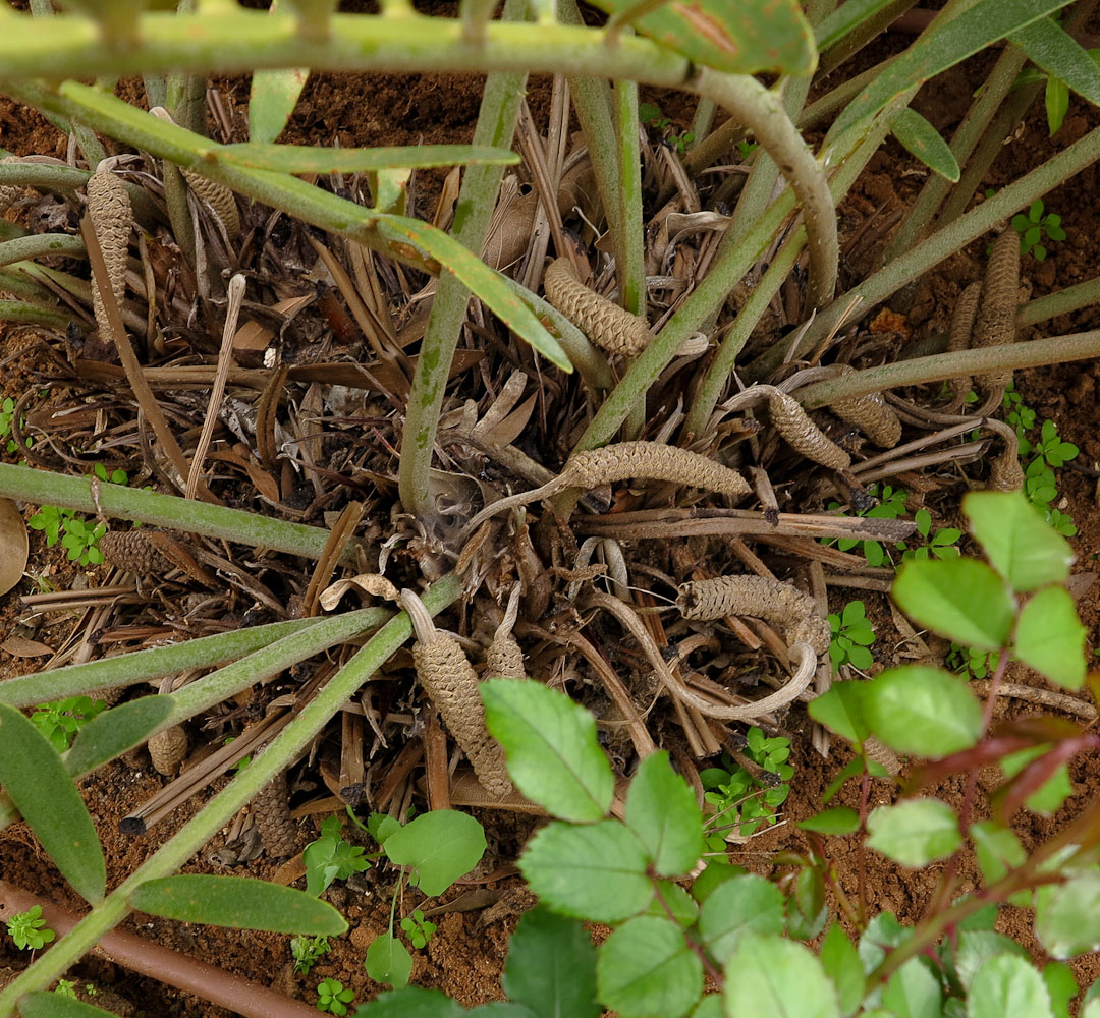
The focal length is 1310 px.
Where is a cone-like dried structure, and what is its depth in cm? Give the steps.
Pixel: (651, 468)
Edges: (565, 464), (746, 482)
Span in pixels = sqrt((746 - 565)^2 + (482 - 464)^2) = 182 px
Real span: about 11.9 cm
Distance from the camera = focal length * real span / span in pixels = 1310 * 11.9 / 182 = 85.7 cm
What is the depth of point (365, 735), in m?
0.981
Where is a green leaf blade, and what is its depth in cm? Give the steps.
Pixel: (237, 904)
Edges: (134, 891), (343, 919)
Span in pixels = sqrt((343 - 134)^2 + (919 - 891)^2) = 211 px
Real span: about 11.1 cm
Distance from the camera = focal length * real span / span in pixels = 1310 * 11.1 / 211 = 68.9 cm
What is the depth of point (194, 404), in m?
1.015
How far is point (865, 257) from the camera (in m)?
1.050
